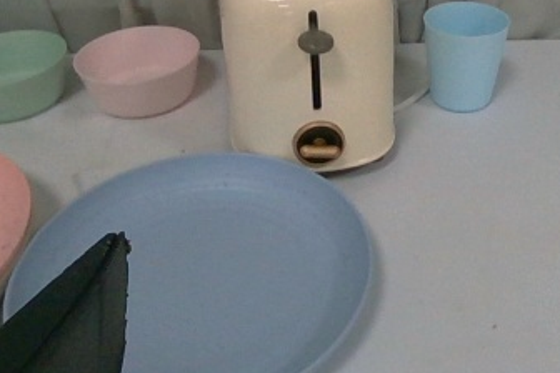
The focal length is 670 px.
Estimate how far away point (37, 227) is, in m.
0.499
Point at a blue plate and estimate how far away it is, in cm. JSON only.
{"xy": [249, 255], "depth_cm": 45.7}
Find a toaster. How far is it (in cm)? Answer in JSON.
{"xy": [309, 47], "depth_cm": 45.4}
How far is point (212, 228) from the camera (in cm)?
48.1
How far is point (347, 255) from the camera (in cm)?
44.1
